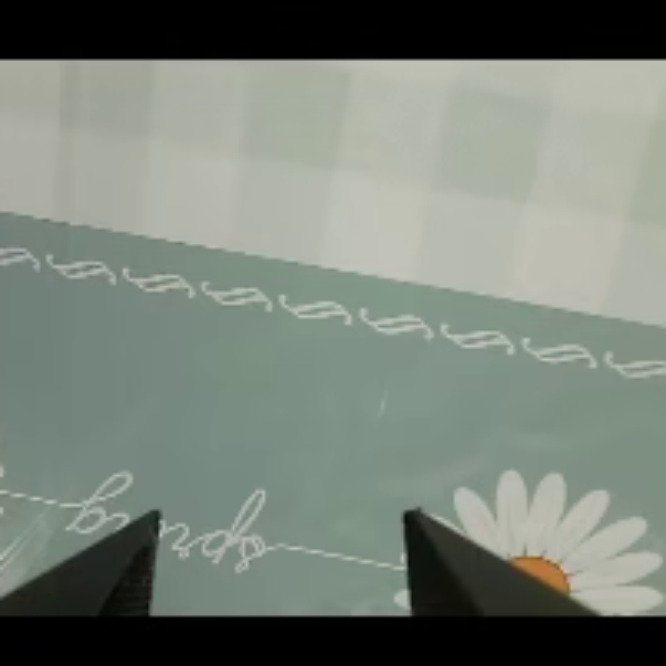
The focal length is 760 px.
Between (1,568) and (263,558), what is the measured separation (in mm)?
139

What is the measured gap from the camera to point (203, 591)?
37.7 cm

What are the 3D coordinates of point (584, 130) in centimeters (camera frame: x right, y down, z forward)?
(10.3, -8.3, 32.9)

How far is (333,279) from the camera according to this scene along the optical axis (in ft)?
1.124

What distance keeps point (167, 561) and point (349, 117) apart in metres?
0.231

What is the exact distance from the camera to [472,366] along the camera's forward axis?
34.9 centimetres

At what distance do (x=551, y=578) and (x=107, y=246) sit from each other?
10.26 inches

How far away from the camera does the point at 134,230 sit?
0.340 meters

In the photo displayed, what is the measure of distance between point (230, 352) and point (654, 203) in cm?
19.3

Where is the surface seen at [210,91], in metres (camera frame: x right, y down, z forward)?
(-0.052, -0.103, 0.326)

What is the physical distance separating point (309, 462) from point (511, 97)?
18.2cm

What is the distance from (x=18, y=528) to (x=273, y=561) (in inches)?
5.23

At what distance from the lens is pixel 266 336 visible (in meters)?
0.348

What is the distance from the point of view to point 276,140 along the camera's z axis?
330 millimetres

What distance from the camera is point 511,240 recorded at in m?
0.338

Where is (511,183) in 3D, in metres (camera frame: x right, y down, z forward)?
(0.075, -0.063, 0.333)

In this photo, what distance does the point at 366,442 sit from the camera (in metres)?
0.357

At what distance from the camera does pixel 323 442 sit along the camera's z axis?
1.173ft
